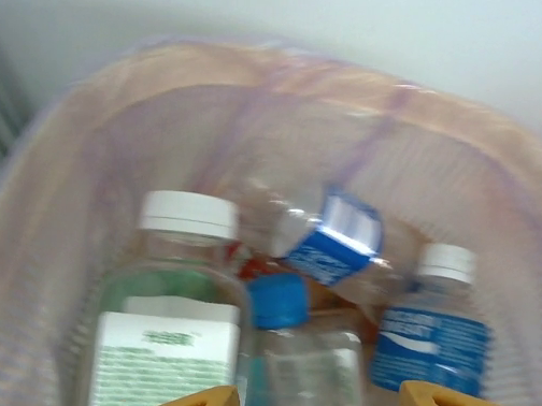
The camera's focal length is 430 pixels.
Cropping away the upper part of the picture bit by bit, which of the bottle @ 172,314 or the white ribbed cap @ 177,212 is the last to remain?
The bottle
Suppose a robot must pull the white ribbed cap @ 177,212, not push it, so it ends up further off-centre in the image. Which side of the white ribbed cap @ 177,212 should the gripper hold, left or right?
Left
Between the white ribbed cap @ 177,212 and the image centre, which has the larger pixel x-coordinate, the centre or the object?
The centre
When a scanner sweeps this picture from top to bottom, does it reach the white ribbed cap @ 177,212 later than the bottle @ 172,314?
No
